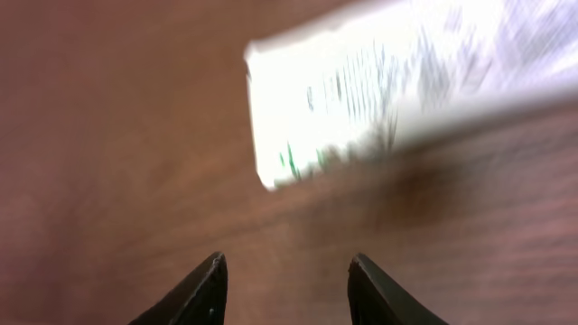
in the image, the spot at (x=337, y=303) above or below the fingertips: below
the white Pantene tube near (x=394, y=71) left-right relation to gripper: right
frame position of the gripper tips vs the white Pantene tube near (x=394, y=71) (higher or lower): lower
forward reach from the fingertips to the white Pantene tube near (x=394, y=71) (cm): 8
